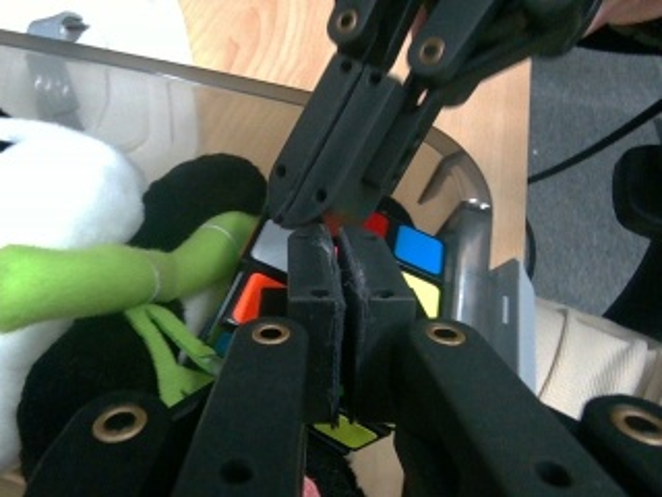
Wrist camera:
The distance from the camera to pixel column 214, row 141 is 18 cm.
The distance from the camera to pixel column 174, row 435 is 6 cm.
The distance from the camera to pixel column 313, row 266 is 9 cm.
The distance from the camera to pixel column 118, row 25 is 37 cm.
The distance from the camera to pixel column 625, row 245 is 111 cm.
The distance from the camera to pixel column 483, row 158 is 33 cm.
